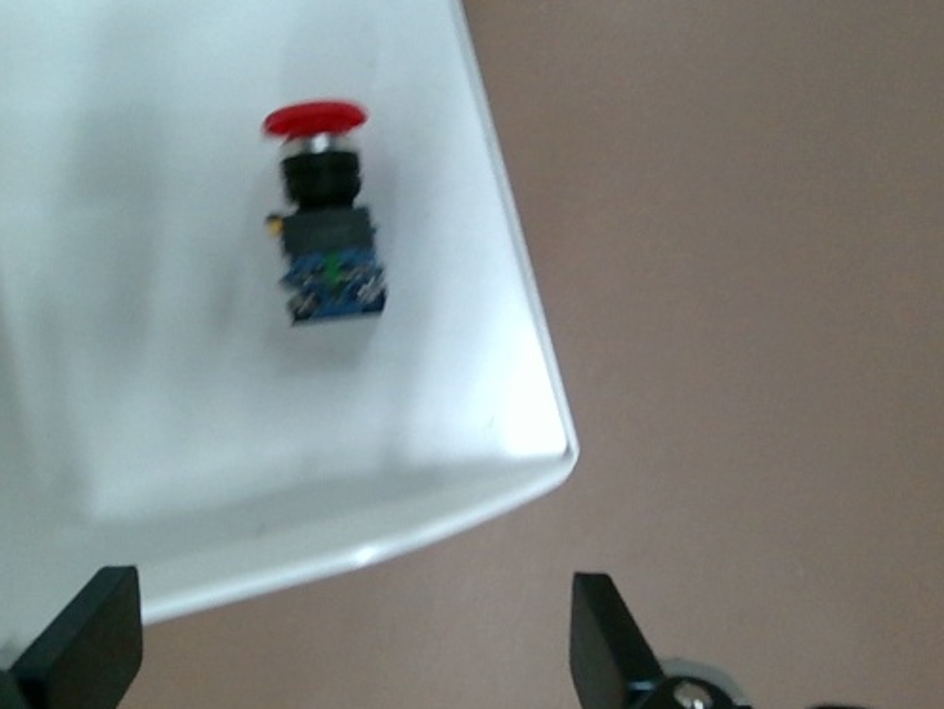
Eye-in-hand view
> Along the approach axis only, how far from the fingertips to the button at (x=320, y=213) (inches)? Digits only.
5
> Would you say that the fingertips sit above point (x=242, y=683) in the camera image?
yes
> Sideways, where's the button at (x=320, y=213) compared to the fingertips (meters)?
left: 0.02
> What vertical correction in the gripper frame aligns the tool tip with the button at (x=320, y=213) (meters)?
up: 0.09
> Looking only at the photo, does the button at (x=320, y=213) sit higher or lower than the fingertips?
higher
